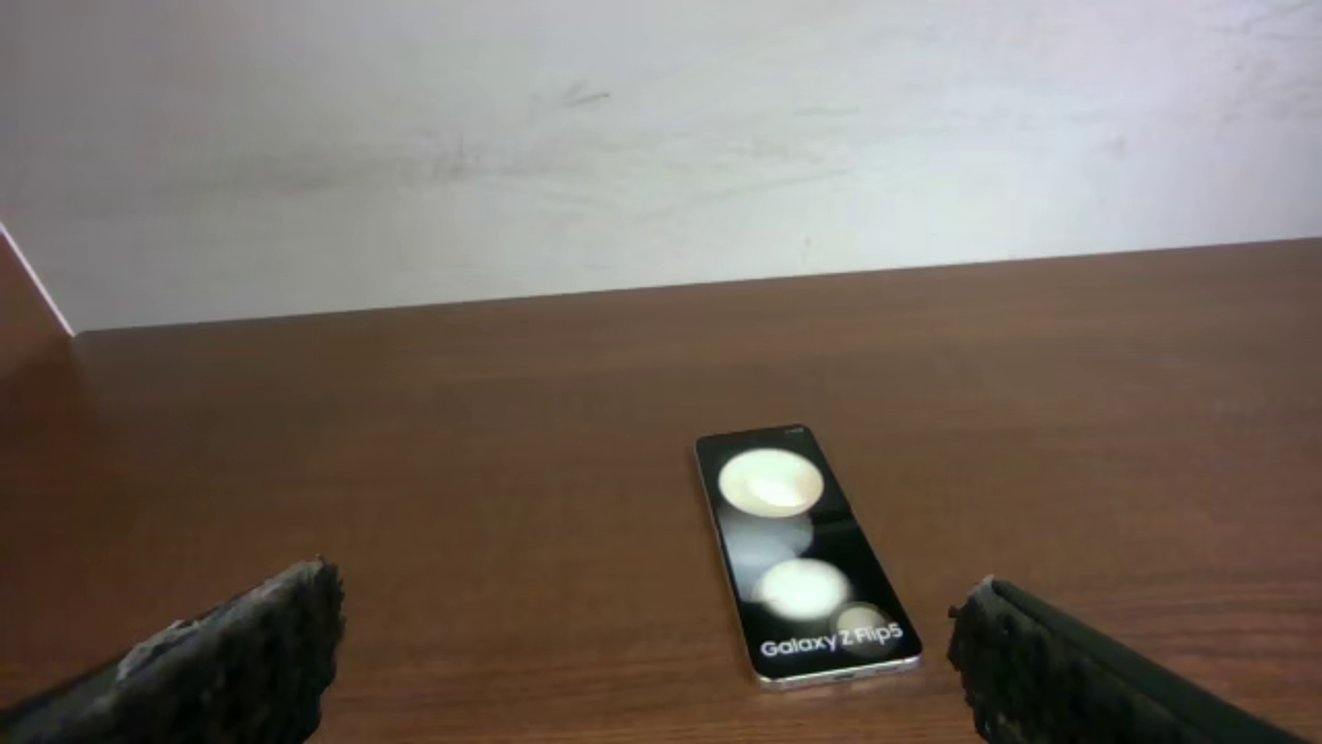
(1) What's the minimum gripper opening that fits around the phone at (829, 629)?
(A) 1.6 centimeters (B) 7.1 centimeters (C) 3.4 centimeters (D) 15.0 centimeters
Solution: B
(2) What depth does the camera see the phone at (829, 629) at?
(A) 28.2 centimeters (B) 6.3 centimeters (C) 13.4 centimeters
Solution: A
